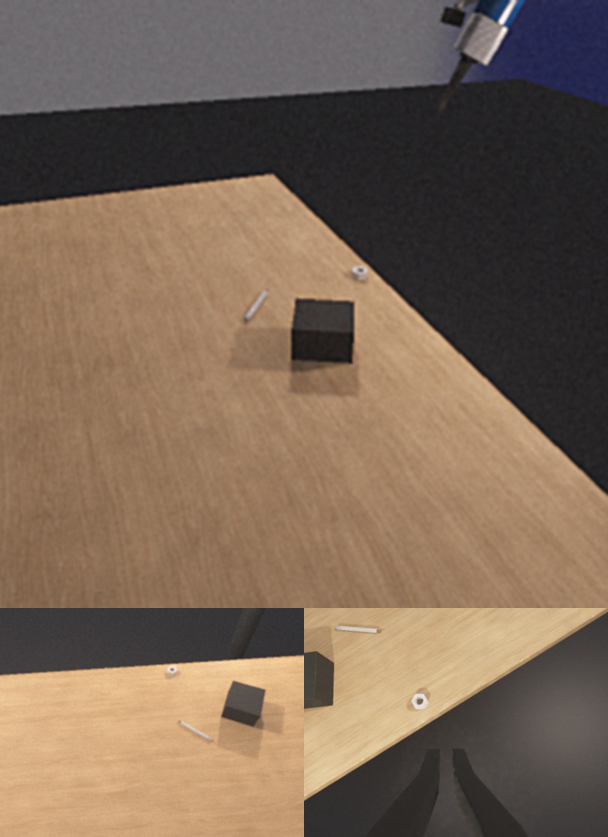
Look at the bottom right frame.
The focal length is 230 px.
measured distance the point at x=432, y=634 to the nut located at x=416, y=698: 13.8 cm
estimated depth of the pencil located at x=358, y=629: 45.7 cm
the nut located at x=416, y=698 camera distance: 42.1 cm
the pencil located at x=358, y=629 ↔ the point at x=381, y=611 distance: 6.2 cm
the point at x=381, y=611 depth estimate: 46.7 cm
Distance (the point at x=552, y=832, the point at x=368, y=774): 94.0 cm
